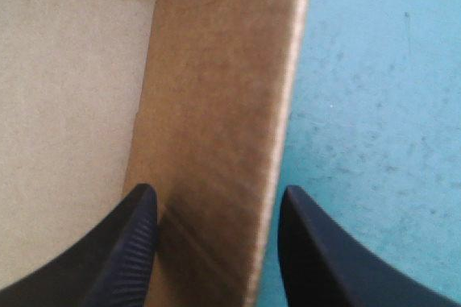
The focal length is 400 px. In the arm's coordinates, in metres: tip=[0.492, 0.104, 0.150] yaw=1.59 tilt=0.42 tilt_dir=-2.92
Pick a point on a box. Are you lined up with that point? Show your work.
Box: pixel (48, 110)
Going straight down, the gripper lands at: (217, 213)
Gap right in the picture ≈ -0.089 m
Gap up in the picture ≈ 0.033 m
Picture right, in the arm's axes = (cos(yaw), sin(yaw)) = (cos(1.59), sin(1.59)) = (-0.019, 1.000)
Picture up, in the arm's axes = (-sin(yaw), cos(yaw)) = (-1.000, -0.019)
Move = gap right × picture right + gap up × picture up = -0.089 × (-0.019, 1.000) + 0.033 × (-1.000, -0.019) = (-0.031, -0.090) m
Goal = tip + move = (0.492, 0.104) + (-0.031, -0.090) = (0.461, 0.014) m
Distance to move = √((-0.031)² + (-0.090)²) = 0.095 m
Lined up (within 0.02 m)? 0.095 ≥ 0.02, so no
